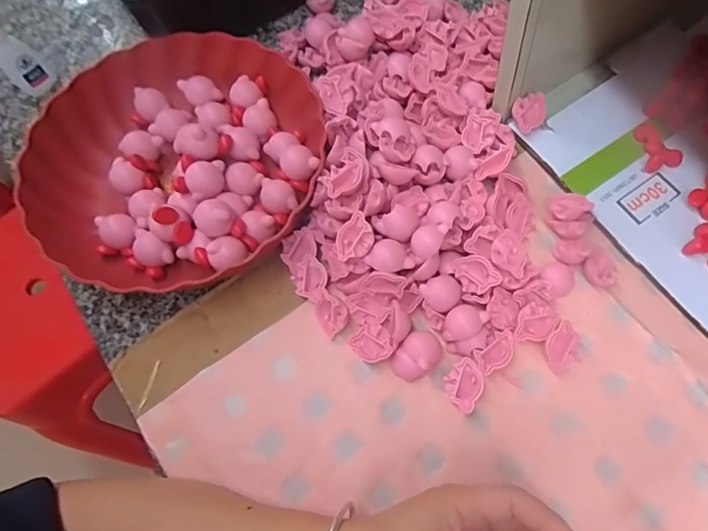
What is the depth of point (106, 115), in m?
0.385
